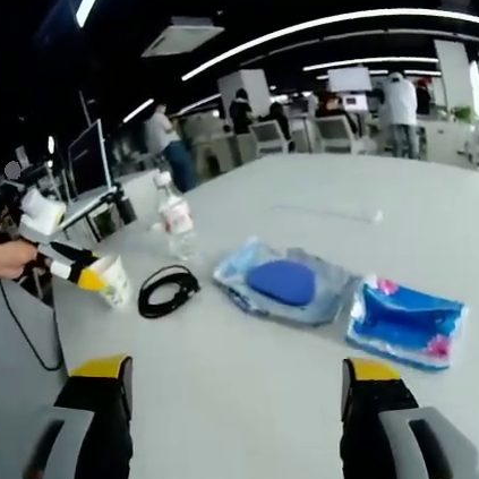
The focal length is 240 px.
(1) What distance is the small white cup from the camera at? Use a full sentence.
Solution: Measured from the camera, the small white cup is 0.373m away.
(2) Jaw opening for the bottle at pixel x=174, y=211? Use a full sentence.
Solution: The bottle at pixel x=174, y=211 is roughly 0.055m across.
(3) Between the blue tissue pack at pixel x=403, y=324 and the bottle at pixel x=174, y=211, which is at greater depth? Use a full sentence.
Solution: When the blue tissue pack at pixel x=403, y=324 and the bottle at pixel x=174, y=211 are compared by camera distance, the farther is the bottle.
